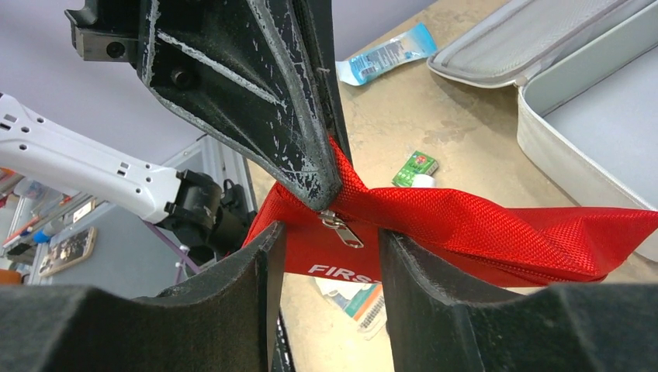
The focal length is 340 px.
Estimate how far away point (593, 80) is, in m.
0.408
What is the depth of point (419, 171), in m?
0.449
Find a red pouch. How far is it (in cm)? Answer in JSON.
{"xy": [519, 247], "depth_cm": 11.7}
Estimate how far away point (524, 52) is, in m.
0.380
